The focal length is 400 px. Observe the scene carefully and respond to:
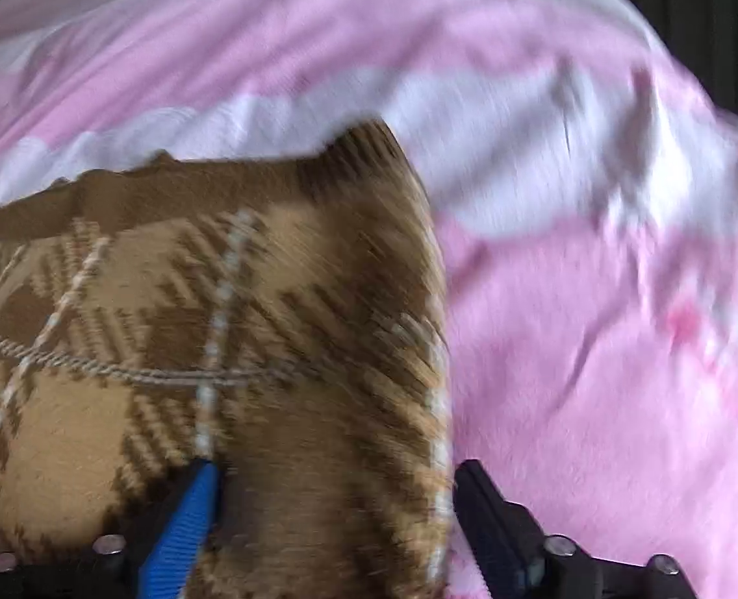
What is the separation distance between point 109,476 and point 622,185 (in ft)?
0.91

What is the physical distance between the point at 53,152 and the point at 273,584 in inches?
14.01

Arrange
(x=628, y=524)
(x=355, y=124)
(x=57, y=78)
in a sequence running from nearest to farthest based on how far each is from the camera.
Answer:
(x=628, y=524), (x=355, y=124), (x=57, y=78)

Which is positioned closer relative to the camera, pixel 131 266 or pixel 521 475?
pixel 521 475

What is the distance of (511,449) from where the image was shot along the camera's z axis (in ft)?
0.41

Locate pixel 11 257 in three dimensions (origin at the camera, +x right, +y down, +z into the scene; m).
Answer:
(-0.198, -0.033, 0.157)

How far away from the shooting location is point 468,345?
0.15 meters

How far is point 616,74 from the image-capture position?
0.23 m

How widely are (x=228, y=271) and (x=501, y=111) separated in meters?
0.19

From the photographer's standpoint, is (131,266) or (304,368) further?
(131,266)

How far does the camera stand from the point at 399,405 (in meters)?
0.10

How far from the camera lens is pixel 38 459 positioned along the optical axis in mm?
91

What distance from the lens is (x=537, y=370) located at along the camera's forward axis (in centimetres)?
14.2

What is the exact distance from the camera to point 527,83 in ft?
0.75

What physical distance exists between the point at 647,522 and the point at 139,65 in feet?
1.52

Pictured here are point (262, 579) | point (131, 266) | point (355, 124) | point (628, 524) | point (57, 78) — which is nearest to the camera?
point (262, 579)

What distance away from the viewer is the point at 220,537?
0.09 metres

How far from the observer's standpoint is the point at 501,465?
0.12 meters

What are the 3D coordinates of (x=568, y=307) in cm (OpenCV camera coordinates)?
(8.8, 0.1, 16.1)

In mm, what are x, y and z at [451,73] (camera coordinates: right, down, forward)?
(57, -153, 233)

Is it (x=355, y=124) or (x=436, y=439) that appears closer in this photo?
(x=436, y=439)

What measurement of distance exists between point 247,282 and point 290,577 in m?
0.10

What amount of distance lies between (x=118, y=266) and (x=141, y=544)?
0.13 metres
